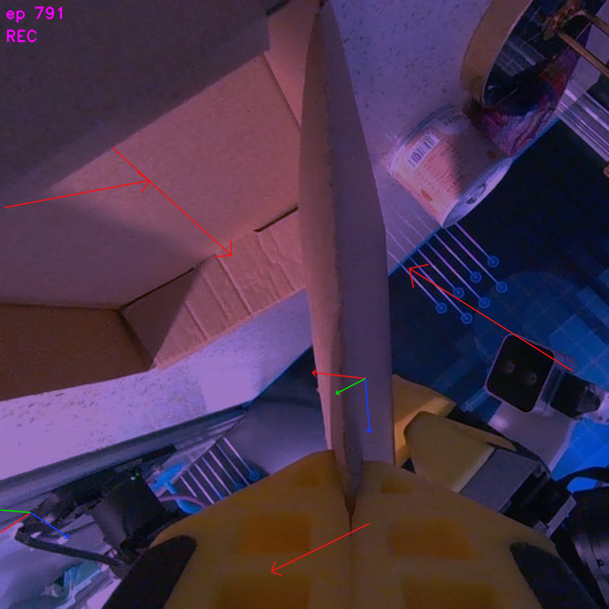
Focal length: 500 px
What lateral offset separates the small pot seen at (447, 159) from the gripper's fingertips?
right by 69 mm

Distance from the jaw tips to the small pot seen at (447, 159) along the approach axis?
309 mm

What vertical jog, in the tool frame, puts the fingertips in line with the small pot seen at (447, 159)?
up by 2 mm

